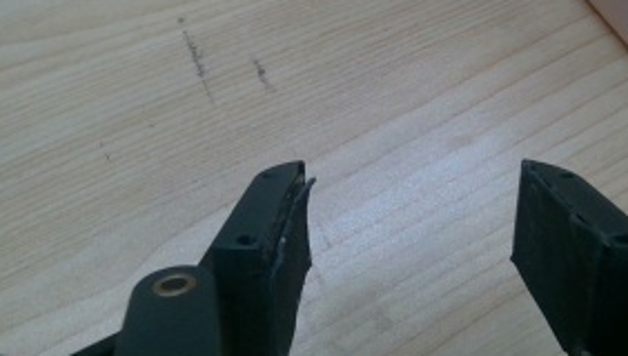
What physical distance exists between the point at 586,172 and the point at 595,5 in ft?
0.223

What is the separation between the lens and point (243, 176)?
0.576ft

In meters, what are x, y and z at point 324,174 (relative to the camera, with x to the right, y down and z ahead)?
(0.004, -0.001, 0.172)

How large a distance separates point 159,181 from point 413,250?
9.3 centimetres

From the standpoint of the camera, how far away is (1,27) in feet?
0.682

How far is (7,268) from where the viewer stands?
17.6 cm

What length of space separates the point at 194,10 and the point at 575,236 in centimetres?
17.3

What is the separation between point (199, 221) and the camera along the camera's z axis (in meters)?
0.173

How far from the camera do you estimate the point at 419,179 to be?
16.7cm

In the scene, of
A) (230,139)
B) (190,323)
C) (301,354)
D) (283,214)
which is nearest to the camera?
(190,323)

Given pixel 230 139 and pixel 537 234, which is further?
pixel 230 139

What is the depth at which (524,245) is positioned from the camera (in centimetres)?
9.7

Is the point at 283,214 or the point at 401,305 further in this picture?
the point at 401,305

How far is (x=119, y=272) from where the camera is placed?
17.1 centimetres

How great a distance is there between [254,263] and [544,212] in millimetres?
54

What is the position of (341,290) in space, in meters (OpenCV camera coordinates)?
(0.009, 0.037, 0.159)

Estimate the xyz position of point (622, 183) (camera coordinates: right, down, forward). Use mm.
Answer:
(107, 2, 157)

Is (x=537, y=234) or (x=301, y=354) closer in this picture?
(x=537, y=234)

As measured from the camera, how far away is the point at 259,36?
0.193 m

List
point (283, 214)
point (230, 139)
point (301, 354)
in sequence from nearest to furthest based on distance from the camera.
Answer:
point (283, 214)
point (301, 354)
point (230, 139)

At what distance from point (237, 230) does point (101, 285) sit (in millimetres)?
112

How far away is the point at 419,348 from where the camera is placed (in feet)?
0.494

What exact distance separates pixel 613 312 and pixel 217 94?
15.2cm
